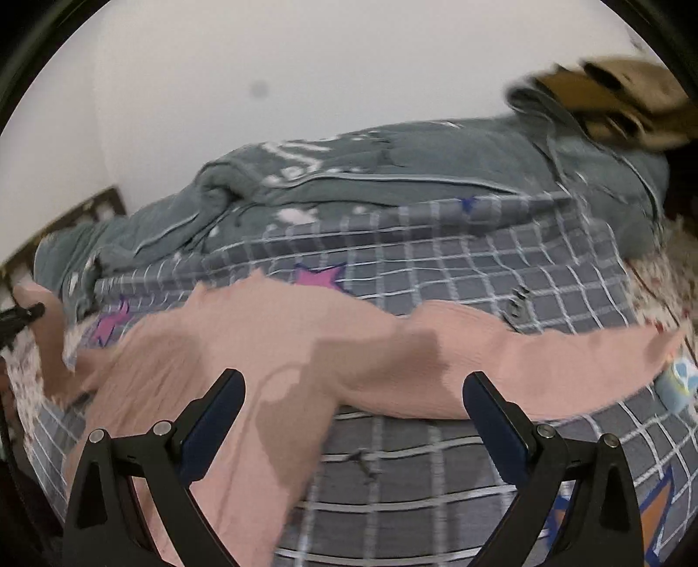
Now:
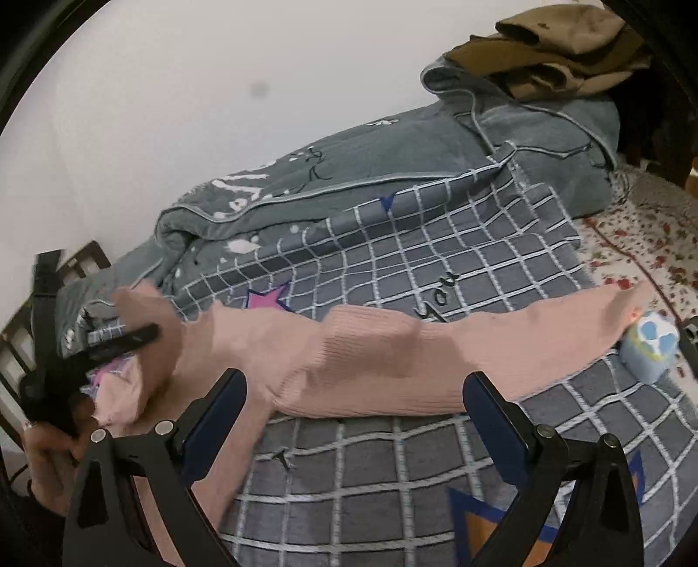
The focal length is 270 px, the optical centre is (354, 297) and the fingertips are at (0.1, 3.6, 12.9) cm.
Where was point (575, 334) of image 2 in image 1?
[626, 363]
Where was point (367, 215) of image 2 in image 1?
[446, 213]
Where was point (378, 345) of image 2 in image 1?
[471, 346]
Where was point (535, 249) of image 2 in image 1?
[591, 280]
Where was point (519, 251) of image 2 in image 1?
[580, 280]
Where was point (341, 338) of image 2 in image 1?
[438, 334]
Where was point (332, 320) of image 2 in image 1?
[428, 313]
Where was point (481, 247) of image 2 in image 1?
[547, 267]
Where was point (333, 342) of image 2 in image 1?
[428, 336]
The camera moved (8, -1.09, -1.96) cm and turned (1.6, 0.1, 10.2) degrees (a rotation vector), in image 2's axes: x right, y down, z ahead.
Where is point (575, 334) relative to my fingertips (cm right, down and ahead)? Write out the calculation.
Match in image 1: (626, 363)
Lens distortion: too large to triangulate
Depth ≈ 16.5 cm
Right of the camera ≈ 18.2 cm
Down from the camera ≈ 3.1 cm
Offset = (right, down, depth) − fingertips = (18.2, 3.1, 16.5) − (0.1, 3.6, 12.9) = (18.1, -0.5, 3.6) cm
Between the fingers? no
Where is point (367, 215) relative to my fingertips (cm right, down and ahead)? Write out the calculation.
Match in image 1: (446, 213)
Lens distortion: too large to triangulate
Depth ≈ 35.4 cm
Right of the camera ≈ 1.8 cm
Down from the camera ≈ -11.1 cm
Offset = (right, down, depth) − fingertips = (1.8, -11.1, 35.4) − (0.1, 3.6, 12.9) = (1.7, -14.7, 22.5) cm
Between the fingers? no
